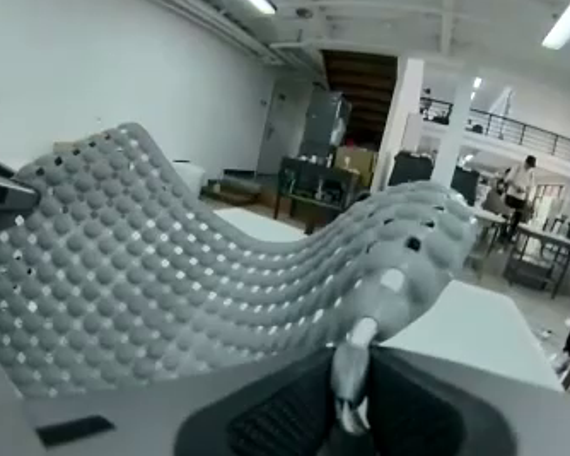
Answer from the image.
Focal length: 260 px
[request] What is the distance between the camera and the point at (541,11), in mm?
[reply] 1055 mm
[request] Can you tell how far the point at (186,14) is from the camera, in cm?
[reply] 264.7 cm
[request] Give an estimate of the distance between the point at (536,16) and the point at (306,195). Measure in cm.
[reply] 346.6 cm
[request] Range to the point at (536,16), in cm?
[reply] 114.7 cm
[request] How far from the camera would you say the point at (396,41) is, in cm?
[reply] 251.8 cm
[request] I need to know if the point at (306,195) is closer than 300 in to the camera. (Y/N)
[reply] Y
